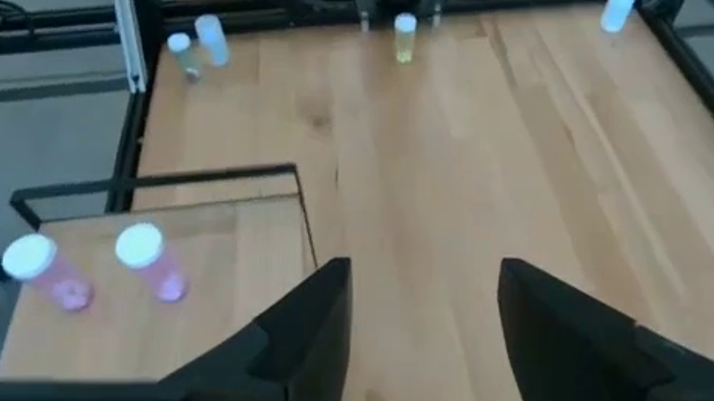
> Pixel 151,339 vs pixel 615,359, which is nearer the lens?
Pixel 615,359
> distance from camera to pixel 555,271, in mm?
Roughly 502 mm
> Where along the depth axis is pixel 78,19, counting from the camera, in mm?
Roughly 751 mm
